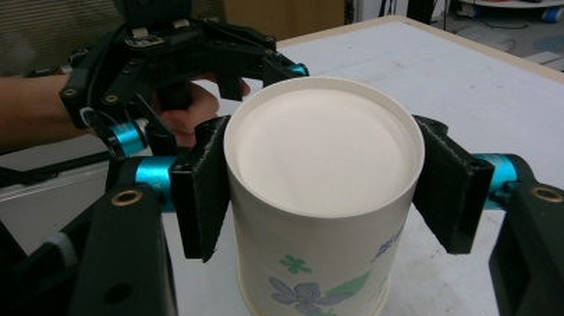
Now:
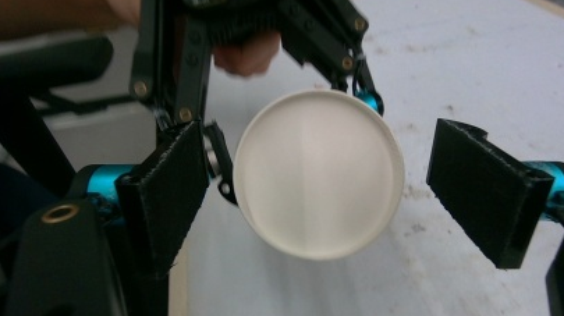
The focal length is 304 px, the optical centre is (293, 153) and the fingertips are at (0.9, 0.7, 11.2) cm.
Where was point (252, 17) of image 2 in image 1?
[185, 56]
